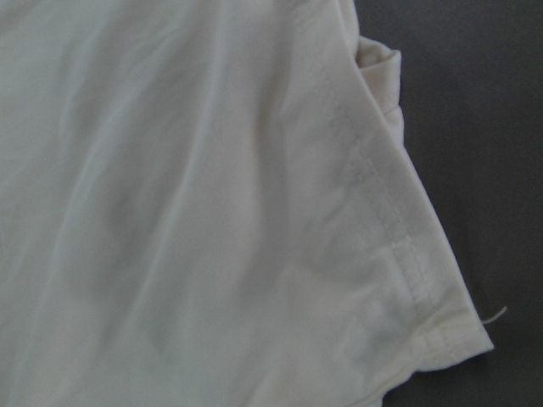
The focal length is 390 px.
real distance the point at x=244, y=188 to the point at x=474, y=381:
11.6 centimetres
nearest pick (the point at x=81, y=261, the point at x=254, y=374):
the point at x=254, y=374
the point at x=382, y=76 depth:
14.4 centimetres
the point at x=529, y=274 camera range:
14.2 centimetres
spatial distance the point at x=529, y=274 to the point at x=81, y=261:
19.3 centimetres
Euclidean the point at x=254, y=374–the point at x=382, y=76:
12.8 centimetres
